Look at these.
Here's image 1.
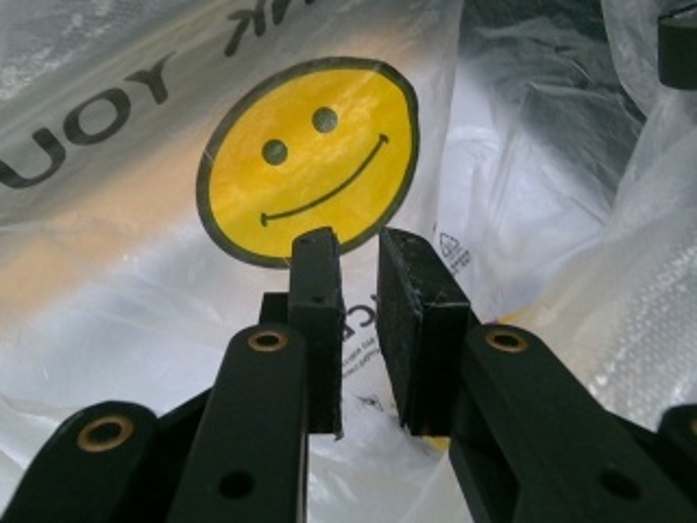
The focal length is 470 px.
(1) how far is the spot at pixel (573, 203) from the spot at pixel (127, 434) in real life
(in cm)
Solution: 38.5
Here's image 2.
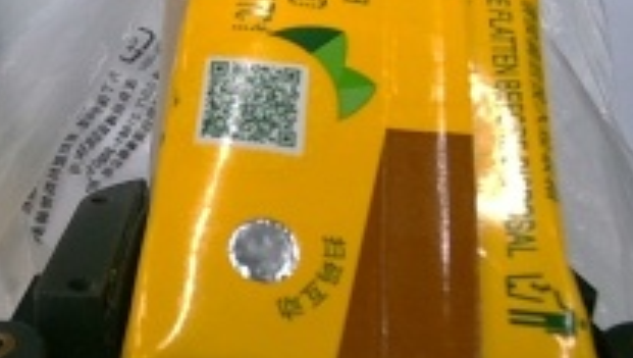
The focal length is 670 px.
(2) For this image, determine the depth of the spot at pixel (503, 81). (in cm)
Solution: 7.7
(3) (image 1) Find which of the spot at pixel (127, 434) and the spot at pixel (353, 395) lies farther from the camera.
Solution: spot at pixel (353, 395)
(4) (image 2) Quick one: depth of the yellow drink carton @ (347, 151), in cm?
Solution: 6.9
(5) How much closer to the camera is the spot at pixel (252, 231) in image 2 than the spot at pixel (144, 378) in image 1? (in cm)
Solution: 19.7
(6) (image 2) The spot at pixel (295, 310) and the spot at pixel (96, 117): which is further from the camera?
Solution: spot at pixel (96, 117)
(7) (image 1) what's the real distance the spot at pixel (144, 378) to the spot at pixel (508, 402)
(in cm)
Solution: 24.6
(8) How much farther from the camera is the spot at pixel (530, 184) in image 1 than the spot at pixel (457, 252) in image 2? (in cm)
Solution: 31.0
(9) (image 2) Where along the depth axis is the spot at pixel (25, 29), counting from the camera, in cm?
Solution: 17.8
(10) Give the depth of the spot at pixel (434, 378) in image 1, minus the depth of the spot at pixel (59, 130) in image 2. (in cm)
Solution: -9.0
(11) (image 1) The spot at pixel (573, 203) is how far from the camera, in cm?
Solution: 37.7
